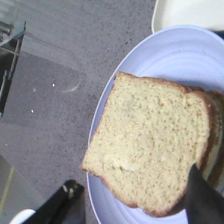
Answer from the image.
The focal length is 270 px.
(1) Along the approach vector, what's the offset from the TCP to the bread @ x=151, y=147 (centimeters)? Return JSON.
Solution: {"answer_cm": 10.4}
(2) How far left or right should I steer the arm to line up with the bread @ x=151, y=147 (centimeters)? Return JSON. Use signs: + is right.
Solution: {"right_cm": 1.6}
